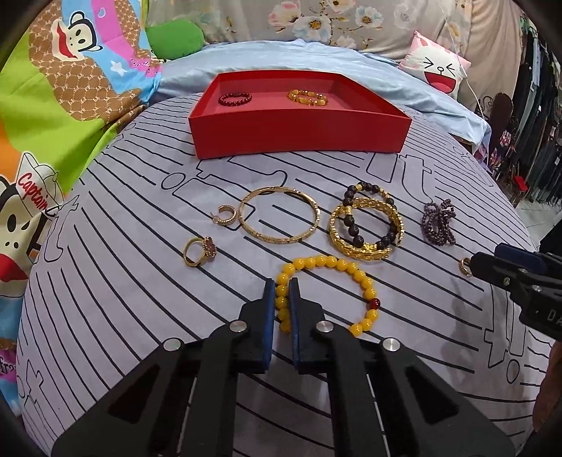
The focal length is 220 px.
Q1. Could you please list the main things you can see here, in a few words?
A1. Bracelets, bangles, rings, red box, pillows, bedding, black gripper

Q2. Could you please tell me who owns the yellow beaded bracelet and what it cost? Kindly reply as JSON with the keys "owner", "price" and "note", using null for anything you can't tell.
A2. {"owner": null, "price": null, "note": "The photo doesn't show who owns the bracelet or what it cost, so I can't tell."}

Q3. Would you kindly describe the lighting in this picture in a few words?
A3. Bright and fairly even

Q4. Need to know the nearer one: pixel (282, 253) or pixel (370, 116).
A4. It looks like pixel (282, 253) is nearer.

